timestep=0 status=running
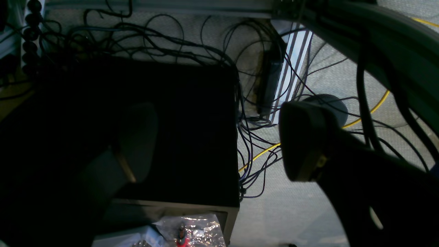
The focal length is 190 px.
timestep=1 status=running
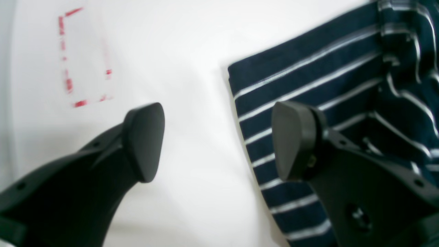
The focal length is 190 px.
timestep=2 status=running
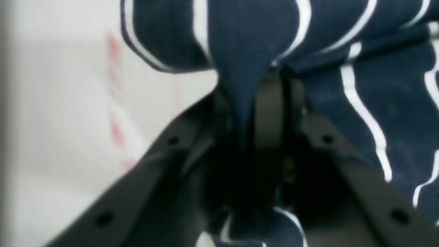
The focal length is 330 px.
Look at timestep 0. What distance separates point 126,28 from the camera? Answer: 545 millimeters
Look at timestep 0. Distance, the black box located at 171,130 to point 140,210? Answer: 147 millimeters
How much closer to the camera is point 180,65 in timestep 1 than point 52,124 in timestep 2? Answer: 194 millimeters
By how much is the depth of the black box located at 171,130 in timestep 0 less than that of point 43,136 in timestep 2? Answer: 104 millimeters
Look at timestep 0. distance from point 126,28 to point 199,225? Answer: 569 millimeters
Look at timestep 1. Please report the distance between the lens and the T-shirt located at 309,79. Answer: 217 millimeters
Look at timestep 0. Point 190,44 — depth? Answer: 563 millimeters
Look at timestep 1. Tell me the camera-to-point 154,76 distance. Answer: 270 millimeters
